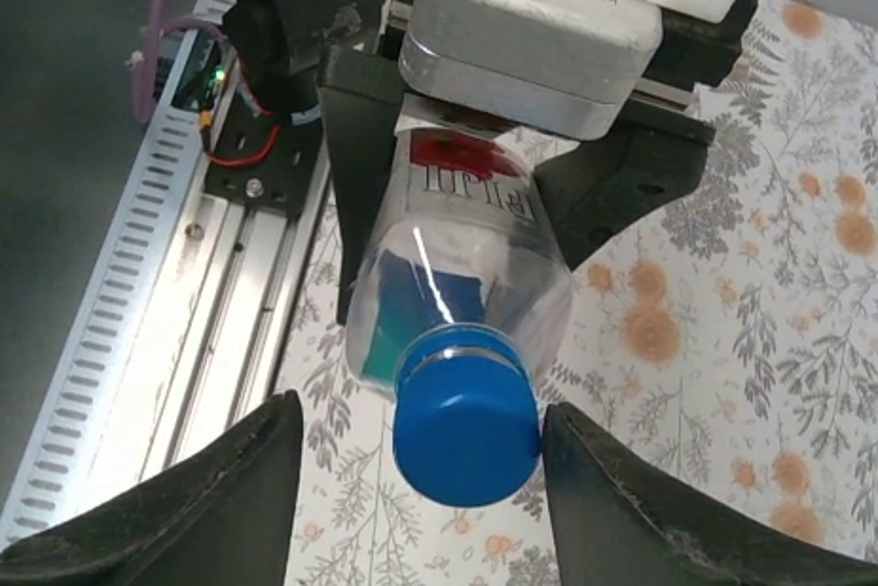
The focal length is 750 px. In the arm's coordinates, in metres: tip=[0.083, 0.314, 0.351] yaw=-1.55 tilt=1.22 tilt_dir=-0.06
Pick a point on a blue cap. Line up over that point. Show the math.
Blue cap: pixel (467, 427)
Going straight down, the gripper lands at: (421, 417)
Error right in the image ≈ 0.008 m
Error up in the image ≈ -0.002 m
Image right, in the arm's axes = (cos(yaw), sin(yaw)) = (cos(-1.55), sin(-1.55)) = (0.021, -1.000)
Image up, in the arm's axes = (-sin(yaw), cos(yaw)) = (1.000, 0.021)
Move = error right * image right + error up * image up = 0.008 * (0.021, -1.000) + (-0.002) * (1.000, 0.021) = (-0.002, -0.008) m
Target = tip + move = (0.083, 0.314) + (-0.002, -0.008) = (0.081, 0.306) m
Length of the move = sqrt((-0.002)^2 + (-0.008)^2) = 0.008 m
Lined up already (within 0.02 m)? 0.008 < 0.02, so yes
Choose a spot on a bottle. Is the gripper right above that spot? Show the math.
Bottle: pixel (457, 315)
Going straight down, the gripper lands at: (421, 417)
Error right in the image ≈ 0.013 m
Error up in the image ≈ 0.030 m
Image right, in the arm's axes = (cos(yaw), sin(yaw)) = (cos(-1.55), sin(-1.55)) = (0.021, -1.000)
Image up, in the arm's axes = (-sin(yaw), cos(yaw)) = (1.000, 0.021)
Move = error right * image right + error up * image up = 0.013 * (0.021, -1.000) + 0.030 * (1.000, 0.021) = (0.030, -0.012) m
Target = tip + move = (0.083, 0.314) + (0.030, -0.012) = (0.113, 0.302) m
Length of the move = sqrt(0.030^2 + (-0.012)^2) = 0.032 m
Lined up (within 0.02 m)? 0.032 >= 0.02, so no
